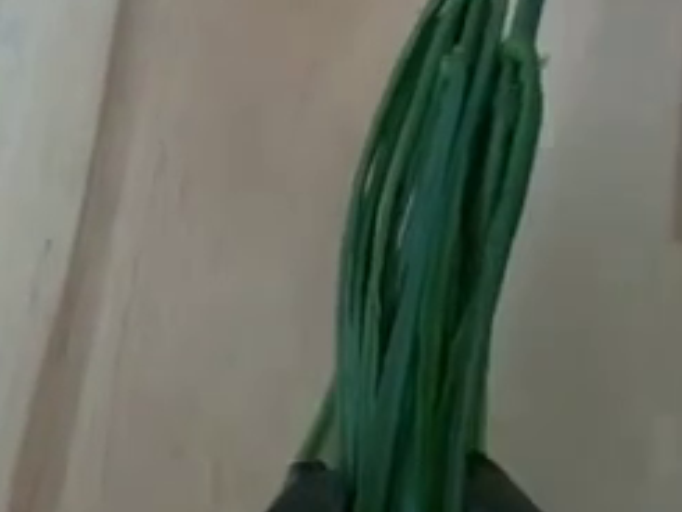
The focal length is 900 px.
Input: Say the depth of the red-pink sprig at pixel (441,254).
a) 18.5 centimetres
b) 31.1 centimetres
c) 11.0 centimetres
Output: c
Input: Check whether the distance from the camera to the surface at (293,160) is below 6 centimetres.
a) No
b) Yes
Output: a
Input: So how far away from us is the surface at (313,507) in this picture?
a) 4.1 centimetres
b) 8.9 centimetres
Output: b
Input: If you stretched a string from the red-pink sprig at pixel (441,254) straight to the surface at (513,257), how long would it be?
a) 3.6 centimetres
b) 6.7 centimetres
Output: a
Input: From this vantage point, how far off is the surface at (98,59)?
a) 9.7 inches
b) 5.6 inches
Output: b
